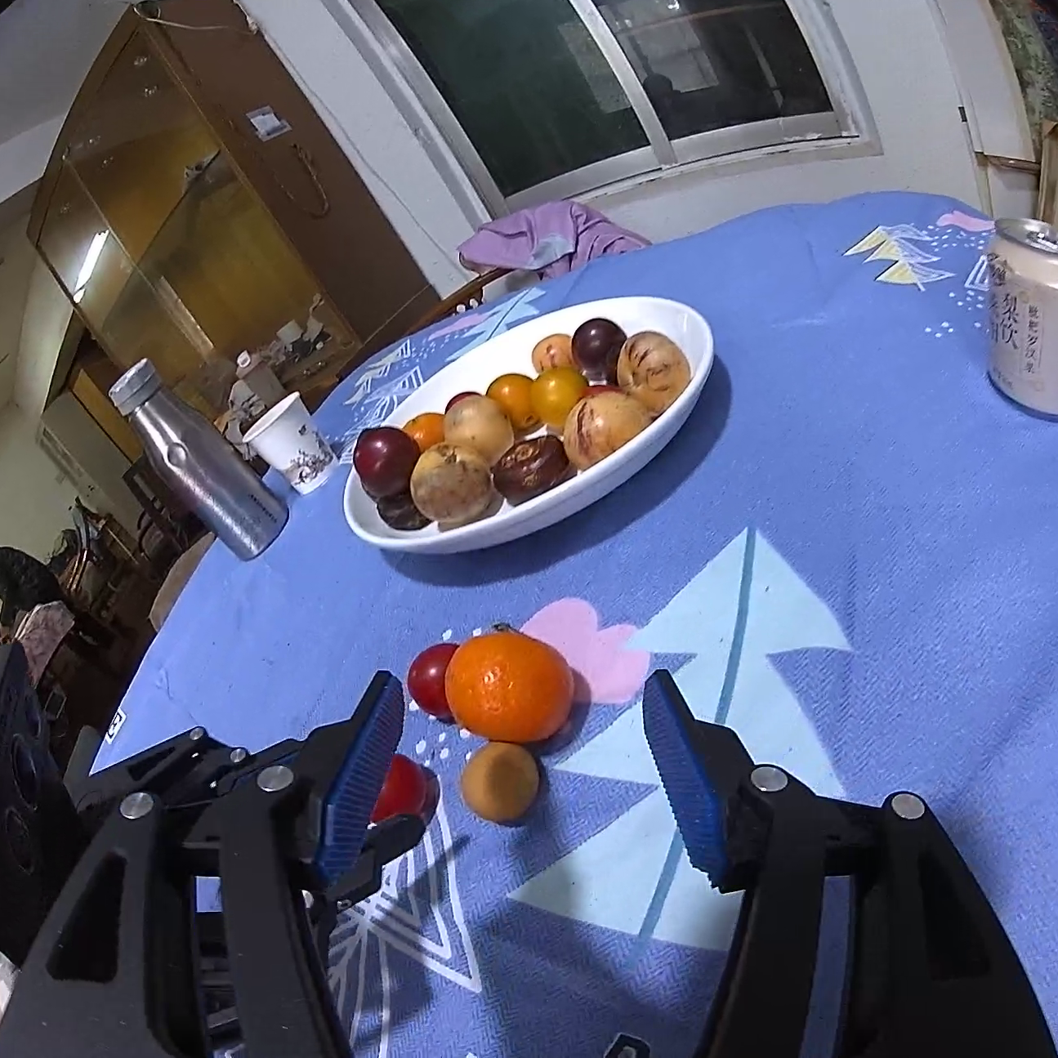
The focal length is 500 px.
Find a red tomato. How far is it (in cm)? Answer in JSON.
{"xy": [424, 680], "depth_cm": 19.4}
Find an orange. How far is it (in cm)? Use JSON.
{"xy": [506, 683], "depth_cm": 16.0}
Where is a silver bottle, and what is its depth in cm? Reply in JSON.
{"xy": [193, 458], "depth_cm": 36.5}
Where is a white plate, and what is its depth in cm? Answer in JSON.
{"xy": [678, 322], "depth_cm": 28.6}
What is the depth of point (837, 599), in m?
0.158
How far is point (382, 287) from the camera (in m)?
1.238
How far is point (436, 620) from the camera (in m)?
0.253
